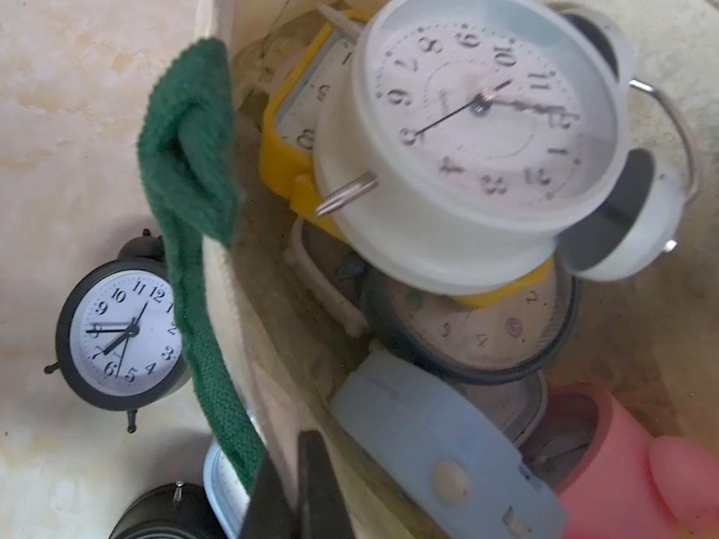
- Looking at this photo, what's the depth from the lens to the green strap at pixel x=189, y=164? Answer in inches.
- 2.9 inches
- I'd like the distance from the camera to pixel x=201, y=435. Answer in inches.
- 11.5 inches
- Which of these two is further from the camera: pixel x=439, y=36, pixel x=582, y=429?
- pixel x=582, y=429
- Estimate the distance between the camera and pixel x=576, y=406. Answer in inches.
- 10.6 inches
